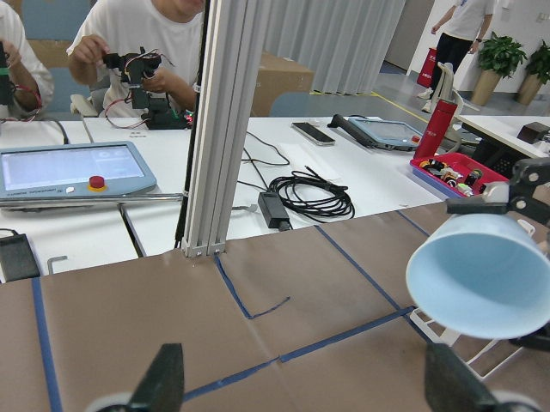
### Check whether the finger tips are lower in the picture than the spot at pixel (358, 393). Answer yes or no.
No.

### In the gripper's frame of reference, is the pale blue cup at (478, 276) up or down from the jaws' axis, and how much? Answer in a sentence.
The TCP, moving up or down in the tool frame to center on the pale blue cup at (478, 276), needs to go 2.0 centimetres down.

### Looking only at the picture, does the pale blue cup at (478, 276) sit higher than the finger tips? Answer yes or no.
Yes.

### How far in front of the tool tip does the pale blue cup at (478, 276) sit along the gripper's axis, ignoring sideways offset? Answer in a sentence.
The remaining forward travel before the fingers are even with the pale blue cup at (478, 276) is 17.4 centimetres.

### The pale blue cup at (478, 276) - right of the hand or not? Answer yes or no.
yes

